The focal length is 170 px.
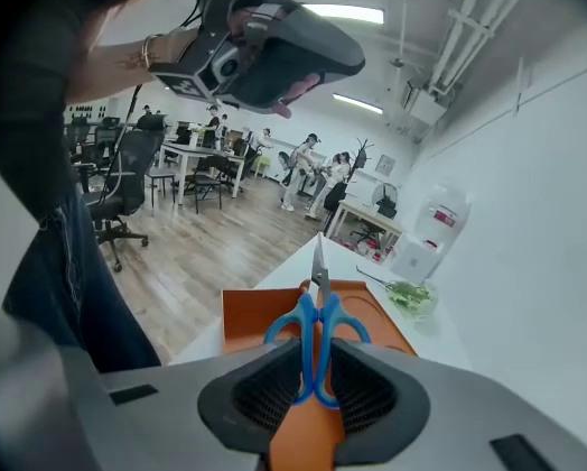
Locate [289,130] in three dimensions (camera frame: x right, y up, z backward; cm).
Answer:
(-19.1, 342.4, -518.8)

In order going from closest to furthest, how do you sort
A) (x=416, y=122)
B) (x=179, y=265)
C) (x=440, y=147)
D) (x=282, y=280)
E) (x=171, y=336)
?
1. (x=282, y=280)
2. (x=171, y=336)
3. (x=179, y=265)
4. (x=440, y=147)
5. (x=416, y=122)

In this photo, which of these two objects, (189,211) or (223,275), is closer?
(223,275)

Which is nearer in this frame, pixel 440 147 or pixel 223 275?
pixel 223 275

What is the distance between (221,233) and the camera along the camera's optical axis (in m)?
1.99

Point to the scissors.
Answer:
(315, 311)

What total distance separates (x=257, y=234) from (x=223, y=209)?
0.86 meters

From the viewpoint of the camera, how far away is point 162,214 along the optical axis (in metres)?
1.94

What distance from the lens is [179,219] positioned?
1970 millimetres

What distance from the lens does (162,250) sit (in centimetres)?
141.4

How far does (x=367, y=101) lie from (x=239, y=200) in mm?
3988

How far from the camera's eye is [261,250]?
6.366ft

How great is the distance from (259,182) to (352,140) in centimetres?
299.7

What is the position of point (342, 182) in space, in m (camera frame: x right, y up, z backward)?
(0.796, 0.903, -2.717)

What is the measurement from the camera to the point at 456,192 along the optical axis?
0.86 metres

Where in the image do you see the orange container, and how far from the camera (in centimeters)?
(251, 311), 23.9 centimeters

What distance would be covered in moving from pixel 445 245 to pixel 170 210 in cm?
301.4

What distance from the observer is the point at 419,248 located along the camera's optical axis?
1.00 m

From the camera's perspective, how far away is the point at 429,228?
997 millimetres
